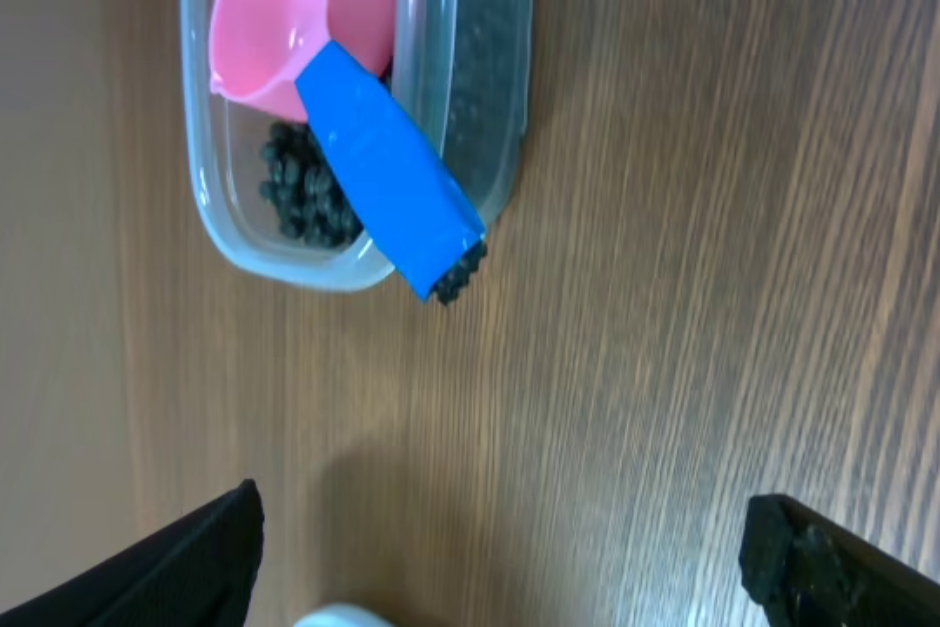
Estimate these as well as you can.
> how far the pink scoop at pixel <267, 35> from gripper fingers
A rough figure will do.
approximately 0.18 m
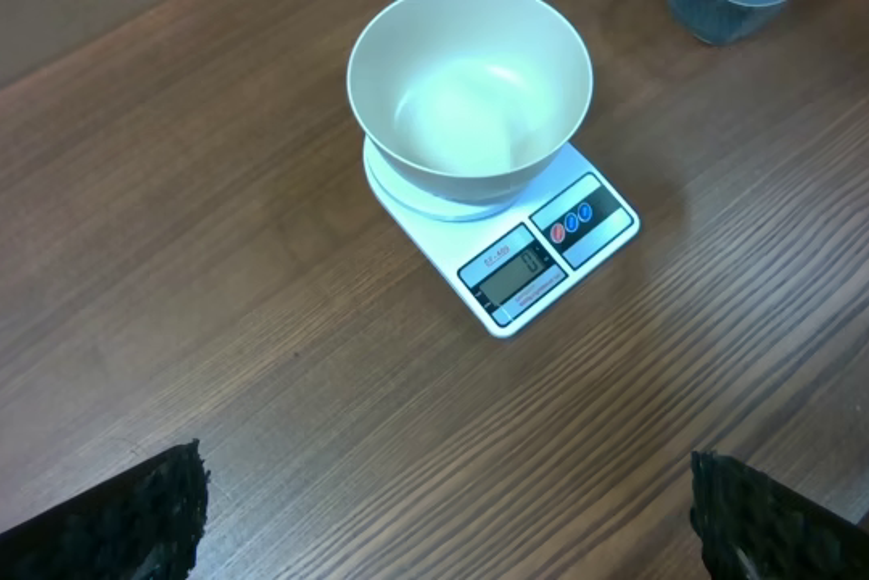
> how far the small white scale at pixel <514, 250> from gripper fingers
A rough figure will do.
approximately 0.31 m
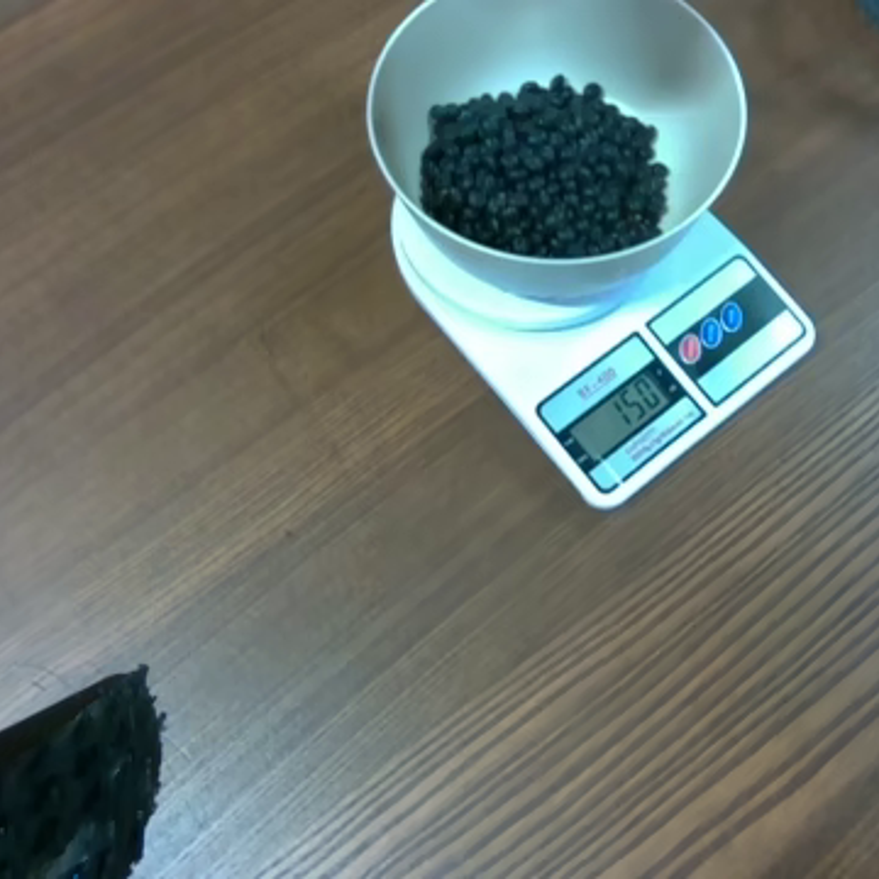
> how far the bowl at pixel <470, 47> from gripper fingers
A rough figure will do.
approximately 0.37 m
